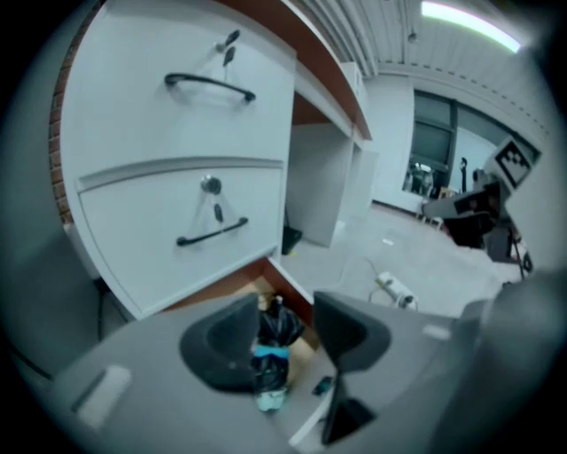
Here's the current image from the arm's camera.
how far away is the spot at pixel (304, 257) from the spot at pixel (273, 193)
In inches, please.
About 21.1 inches
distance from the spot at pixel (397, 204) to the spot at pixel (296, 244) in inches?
About 96.6 inches
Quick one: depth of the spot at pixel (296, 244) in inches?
About 32.8 inches
